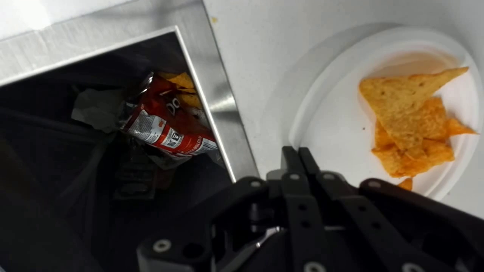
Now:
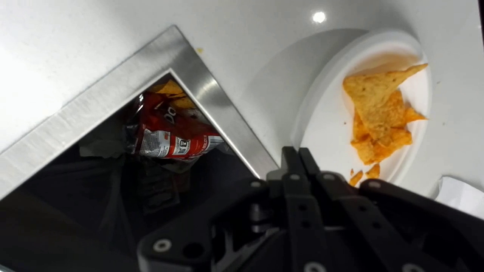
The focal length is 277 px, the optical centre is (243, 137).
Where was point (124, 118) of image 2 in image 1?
[127, 95]
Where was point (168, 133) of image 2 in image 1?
[164, 121]
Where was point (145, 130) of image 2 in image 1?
[142, 110]
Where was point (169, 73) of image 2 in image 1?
[174, 32]
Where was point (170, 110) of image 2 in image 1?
[174, 101]
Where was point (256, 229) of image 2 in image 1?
moved
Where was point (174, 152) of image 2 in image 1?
[163, 142]
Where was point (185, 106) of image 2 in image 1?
[191, 104]
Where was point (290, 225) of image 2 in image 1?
on the gripper
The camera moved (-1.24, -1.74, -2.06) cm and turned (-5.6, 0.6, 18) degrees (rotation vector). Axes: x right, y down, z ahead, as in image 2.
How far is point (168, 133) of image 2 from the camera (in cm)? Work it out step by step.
In image 1: (164, 121)
Lens distortion: small
With the camera's turn undone = (164, 121) rotated by (5.6, -0.6, -18) degrees = (155, 120)
Parallax in x = 155 - 168 = -13 px
Pixels from centre = 155 - 243 = -88 px
Depth = (focal length · move right - pixels from centre · move ahead) / parallax = (277 · (-1.24) - (-88) · (-2.06)) / (-13) = (-343.48 - 181.28) / (-13) = -524.76 / (-13) = 40.4 cm
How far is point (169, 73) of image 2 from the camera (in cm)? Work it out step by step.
In image 1: (174, 32)
Lens distortion: small
With the camera's turn undone = (174, 32) rotated by (5.6, -0.6, -18) degrees = (134, 28)
Parallax in y = 28 - 73 = -45 px
Pixels from centre = 28 - 137 = -109 px
Depth = (focal length · move down - pixels from centre · move ahead) / parallax = (277 · (-1.74) - (-109) · (-2.06)) / (-45) = (-481.98 - 224.54) / (-45) = -706.52 / (-45) = 15.7 cm
